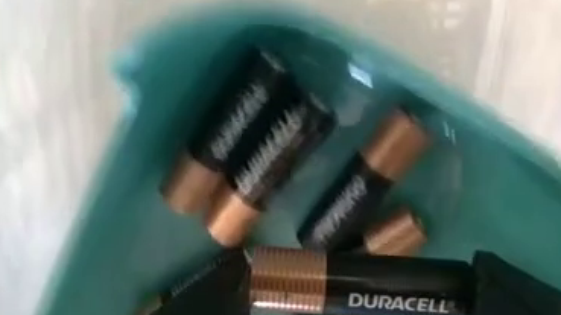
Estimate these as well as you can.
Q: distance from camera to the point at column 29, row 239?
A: 0.160 meters
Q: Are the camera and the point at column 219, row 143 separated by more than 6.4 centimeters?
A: yes
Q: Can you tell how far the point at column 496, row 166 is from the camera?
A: 0.143 meters
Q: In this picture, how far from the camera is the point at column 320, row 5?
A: 0.131 meters
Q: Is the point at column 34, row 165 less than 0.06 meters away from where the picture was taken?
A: no
